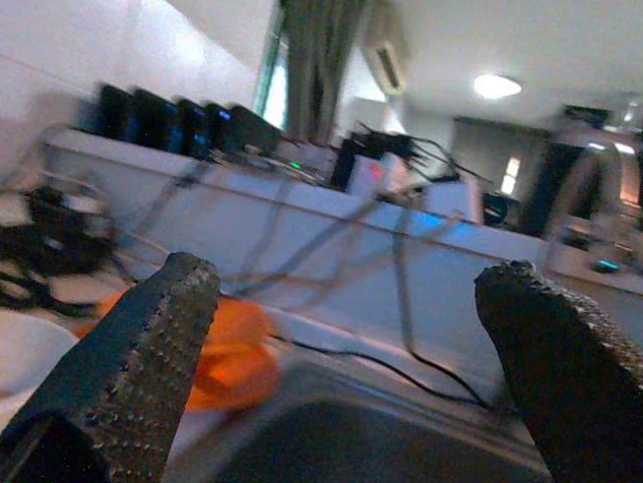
<question>depth check: point [292, 188] vs point [155, 358], which is farther</question>
<answer>Point [292, 188].</answer>
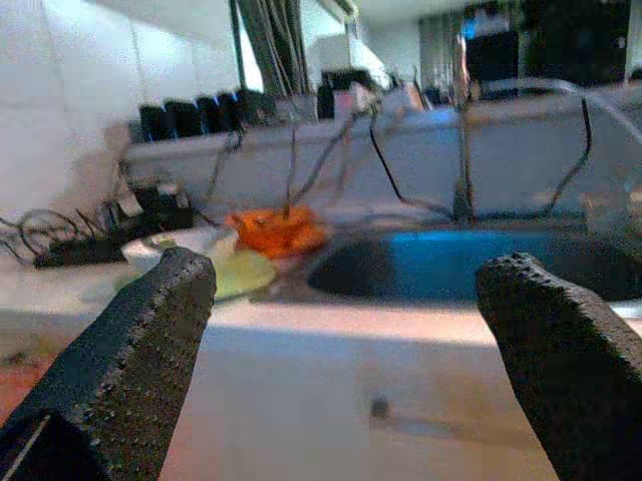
<question>depth check: point [624, 200] vs point [282, 357], which is farther</question>
<answer>Point [624, 200].</answer>
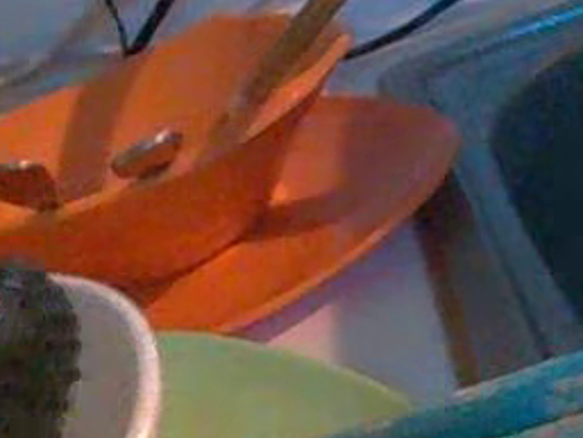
<question>depth check: point [53, 296] vs point [550, 384], which is farther</question>
<answer>Point [53, 296].</answer>
